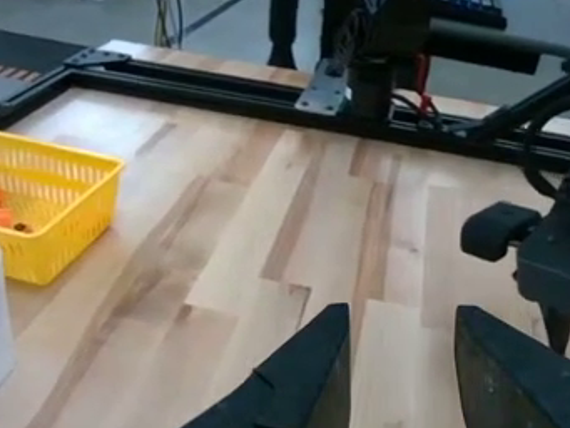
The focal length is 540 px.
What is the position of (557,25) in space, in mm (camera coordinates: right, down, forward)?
(489, -339, 927)

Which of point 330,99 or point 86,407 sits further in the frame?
point 330,99

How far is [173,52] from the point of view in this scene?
80.7 centimetres

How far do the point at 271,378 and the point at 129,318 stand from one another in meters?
0.340

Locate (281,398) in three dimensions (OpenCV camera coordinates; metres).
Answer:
(0.000, 0.023, 0.067)

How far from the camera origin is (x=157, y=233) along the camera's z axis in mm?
475

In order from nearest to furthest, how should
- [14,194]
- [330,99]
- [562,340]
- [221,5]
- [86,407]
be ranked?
[86,407] < [562,340] < [14,194] < [330,99] < [221,5]

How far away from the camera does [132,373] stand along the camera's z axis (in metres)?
0.352

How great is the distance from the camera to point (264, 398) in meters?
0.067

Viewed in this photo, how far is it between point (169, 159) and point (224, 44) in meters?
2.879

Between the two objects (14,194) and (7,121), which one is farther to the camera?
(7,121)

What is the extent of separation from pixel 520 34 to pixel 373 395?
0.746 m

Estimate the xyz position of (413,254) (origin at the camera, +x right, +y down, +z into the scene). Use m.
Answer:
(0.114, 0.036, 0.468)

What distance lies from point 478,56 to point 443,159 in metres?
0.362

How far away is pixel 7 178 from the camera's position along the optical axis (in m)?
0.496

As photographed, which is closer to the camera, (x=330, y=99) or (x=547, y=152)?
(x=547, y=152)

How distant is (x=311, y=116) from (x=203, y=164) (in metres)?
0.156

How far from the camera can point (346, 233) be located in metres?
0.489

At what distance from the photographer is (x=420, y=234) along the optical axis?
493 millimetres

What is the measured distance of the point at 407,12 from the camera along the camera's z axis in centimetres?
55.0

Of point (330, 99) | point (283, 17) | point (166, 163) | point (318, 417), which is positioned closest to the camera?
point (318, 417)

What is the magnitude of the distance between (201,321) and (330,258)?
4.87 inches

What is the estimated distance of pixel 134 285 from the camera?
420mm
